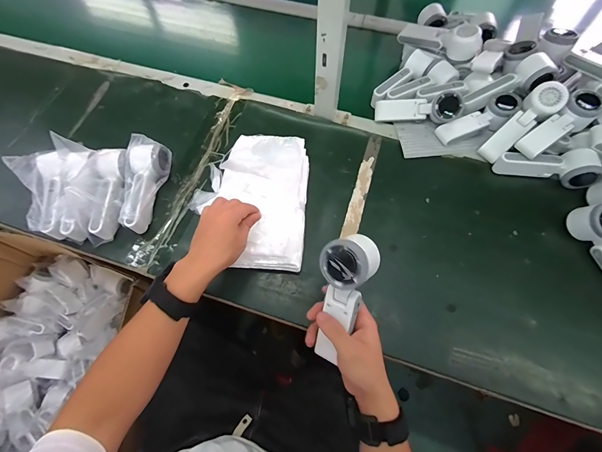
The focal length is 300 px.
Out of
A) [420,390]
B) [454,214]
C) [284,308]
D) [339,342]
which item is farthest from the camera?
[420,390]

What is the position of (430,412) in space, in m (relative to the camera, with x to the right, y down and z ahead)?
(0.458, 0.658, 1.058)

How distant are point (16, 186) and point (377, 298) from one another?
0.727 meters

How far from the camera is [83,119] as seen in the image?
64.8cm

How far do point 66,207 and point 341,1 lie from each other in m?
0.540

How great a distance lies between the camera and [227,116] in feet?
2.071

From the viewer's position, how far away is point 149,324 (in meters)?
0.367

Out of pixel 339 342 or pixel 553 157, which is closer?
pixel 339 342

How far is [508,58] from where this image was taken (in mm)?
618

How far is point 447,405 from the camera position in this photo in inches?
41.29

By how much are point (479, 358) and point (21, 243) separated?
999mm

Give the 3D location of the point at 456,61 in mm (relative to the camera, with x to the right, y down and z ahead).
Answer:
(328, -346, 632)

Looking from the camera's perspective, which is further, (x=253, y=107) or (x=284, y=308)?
(x=253, y=107)

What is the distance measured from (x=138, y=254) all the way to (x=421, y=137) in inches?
22.83

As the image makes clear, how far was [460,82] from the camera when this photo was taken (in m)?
0.620

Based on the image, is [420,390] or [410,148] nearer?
[410,148]

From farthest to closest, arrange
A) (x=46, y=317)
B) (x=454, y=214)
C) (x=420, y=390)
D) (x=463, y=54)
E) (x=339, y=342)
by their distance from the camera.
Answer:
(x=420, y=390)
(x=46, y=317)
(x=463, y=54)
(x=454, y=214)
(x=339, y=342)

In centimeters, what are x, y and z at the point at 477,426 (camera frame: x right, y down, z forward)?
(60.2, 68.2, 101.9)

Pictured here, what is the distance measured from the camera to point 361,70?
114.0 cm

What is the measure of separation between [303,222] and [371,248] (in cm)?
17.5

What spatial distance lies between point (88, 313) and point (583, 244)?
101.5 cm

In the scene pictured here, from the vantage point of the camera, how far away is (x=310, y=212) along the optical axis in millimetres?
545

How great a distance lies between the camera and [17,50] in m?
0.747
